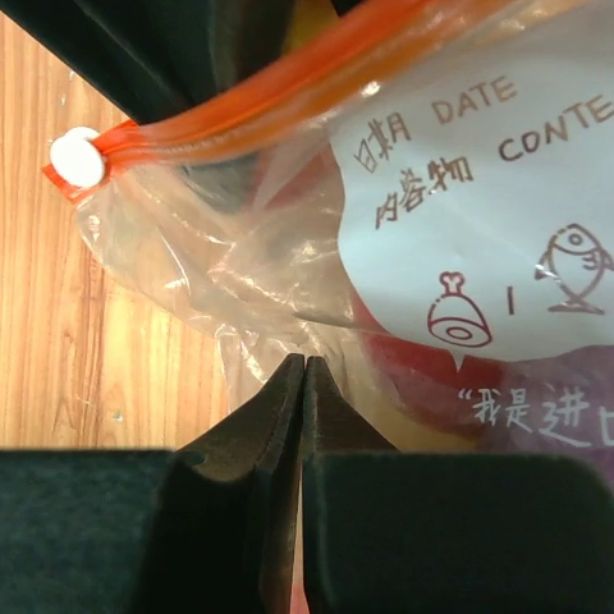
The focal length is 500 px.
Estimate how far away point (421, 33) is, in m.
0.07
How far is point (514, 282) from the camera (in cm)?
7.3
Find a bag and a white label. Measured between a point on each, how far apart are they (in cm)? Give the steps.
Bag: pixel (464, 198), depth ≈ 7.2 cm
White label: pixel (541, 178), depth ≈ 7.0 cm
Gap across the image ≈ 1.1 cm
Depth gap = 7.2 − 7.0 = 0.2 cm
Straight-line distance = √(gap across the image² + depth gap²) = √(1.1² + 0.2²) = 1.1 cm
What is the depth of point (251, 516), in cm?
4.9
